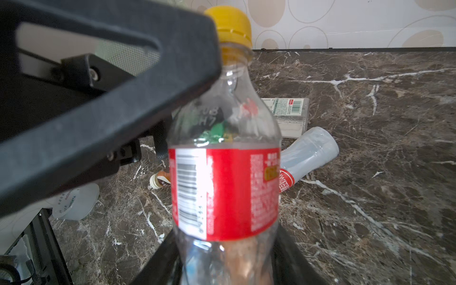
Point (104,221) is 0.0 cm above the counter.
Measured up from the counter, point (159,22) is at 28.4 cm.
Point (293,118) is 5.9 cm above the counter.
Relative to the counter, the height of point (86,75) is 27.1 cm.
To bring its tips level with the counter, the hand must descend 19.6 cm.
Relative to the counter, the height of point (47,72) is 28.1 cm.
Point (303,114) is 6.1 cm above the counter.
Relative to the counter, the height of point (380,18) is 3.6 cm.
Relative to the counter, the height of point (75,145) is 27.8 cm.
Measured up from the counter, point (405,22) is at 2.6 cm.
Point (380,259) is 0.0 cm above the counter.
